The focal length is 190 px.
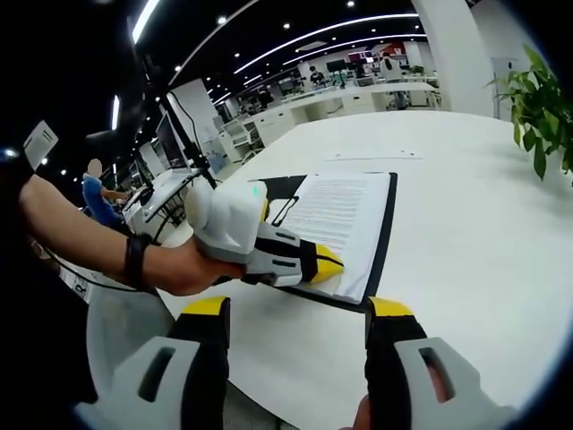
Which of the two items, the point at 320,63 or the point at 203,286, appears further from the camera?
the point at 320,63

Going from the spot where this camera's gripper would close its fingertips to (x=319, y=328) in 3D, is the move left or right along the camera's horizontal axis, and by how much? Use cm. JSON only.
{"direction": "right", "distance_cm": 2.8}

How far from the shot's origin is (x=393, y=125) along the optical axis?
0.621 metres

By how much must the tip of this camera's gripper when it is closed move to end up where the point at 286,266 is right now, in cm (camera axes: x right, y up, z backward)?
(-1.1, 0.8, -8.7)

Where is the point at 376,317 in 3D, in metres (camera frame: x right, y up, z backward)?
(0.041, -0.049, -0.079)

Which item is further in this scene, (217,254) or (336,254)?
(336,254)

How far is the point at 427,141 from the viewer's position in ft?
1.466

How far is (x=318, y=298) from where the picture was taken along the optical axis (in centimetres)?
23.7

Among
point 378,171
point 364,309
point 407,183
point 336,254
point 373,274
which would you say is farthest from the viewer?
point 378,171

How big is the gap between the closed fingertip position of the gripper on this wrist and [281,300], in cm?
14.3

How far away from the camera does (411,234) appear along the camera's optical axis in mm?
253

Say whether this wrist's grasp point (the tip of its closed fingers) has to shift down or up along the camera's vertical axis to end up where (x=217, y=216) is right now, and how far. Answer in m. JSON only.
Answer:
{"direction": "up", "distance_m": 0.064}

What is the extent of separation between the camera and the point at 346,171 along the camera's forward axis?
464 millimetres

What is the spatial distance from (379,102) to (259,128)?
1890 mm

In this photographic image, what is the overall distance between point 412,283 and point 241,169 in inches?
30.73

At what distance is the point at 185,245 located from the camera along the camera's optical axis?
0.642 ft

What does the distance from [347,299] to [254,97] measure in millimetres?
5873

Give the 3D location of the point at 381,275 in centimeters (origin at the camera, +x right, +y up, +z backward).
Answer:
(11.8, -7.5, -22.6)

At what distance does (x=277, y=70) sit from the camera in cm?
447.6

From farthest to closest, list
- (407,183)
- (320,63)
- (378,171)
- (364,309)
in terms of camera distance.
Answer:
(320,63), (378,171), (407,183), (364,309)

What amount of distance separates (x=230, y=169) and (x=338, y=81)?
14.091ft

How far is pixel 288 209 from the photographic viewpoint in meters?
0.406

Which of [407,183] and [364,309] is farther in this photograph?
[407,183]

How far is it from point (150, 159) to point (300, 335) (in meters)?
6.399

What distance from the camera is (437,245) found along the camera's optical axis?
0.217 metres

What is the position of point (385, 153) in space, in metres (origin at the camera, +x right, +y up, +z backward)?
(0.260, 0.186, -0.468)

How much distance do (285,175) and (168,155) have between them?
1.850ft
